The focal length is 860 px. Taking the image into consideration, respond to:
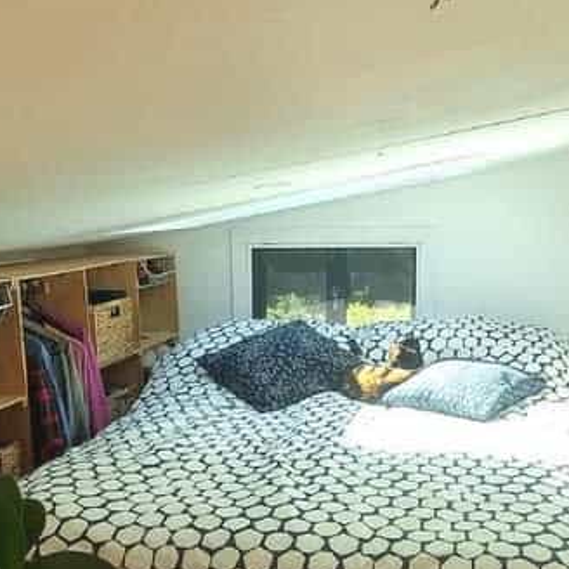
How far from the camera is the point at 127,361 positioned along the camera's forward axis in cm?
436

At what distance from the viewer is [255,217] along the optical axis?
4.77m

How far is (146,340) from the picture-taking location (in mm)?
4465

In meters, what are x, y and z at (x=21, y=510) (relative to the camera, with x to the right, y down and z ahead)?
(-0.36, 0.31, 1.12)

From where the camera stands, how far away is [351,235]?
15.6 ft

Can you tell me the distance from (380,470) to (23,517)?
181 centimetres

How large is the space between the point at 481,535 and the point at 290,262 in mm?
2671

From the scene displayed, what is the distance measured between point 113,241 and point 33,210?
2574 millimetres

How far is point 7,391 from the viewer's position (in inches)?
123

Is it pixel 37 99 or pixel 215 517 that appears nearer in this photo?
pixel 37 99

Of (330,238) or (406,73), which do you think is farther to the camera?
(330,238)

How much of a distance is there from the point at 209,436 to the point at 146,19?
99.5 inches

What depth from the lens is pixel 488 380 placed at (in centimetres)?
375

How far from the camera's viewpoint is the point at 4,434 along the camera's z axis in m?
3.24

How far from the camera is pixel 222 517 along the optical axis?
2361mm

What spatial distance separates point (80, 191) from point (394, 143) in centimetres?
89

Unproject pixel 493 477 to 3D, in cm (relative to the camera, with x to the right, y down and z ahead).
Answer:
(63, 60, 270)

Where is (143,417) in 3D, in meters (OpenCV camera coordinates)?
(-0.58, 0.54, 3.45)

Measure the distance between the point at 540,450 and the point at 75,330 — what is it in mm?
1904

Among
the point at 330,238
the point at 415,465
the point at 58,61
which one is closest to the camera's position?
the point at 58,61

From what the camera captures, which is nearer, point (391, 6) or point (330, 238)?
point (391, 6)

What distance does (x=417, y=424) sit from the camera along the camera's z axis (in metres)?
3.44

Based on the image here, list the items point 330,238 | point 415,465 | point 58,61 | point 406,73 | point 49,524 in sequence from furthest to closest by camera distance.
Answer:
1. point 330,238
2. point 415,465
3. point 49,524
4. point 406,73
5. point 58,61
